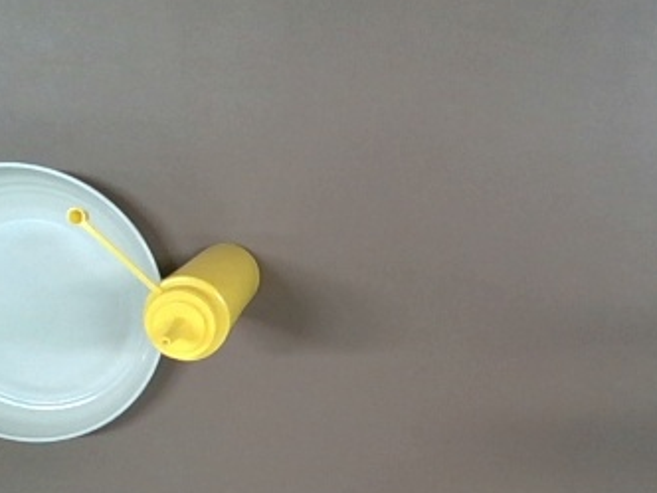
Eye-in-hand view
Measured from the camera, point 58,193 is 54.3 cm away.
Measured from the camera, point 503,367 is 55.6 cm away.
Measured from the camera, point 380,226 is 54.7 cm away.
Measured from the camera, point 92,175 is 55.2 cm away.
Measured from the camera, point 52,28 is 54.0 cm away.
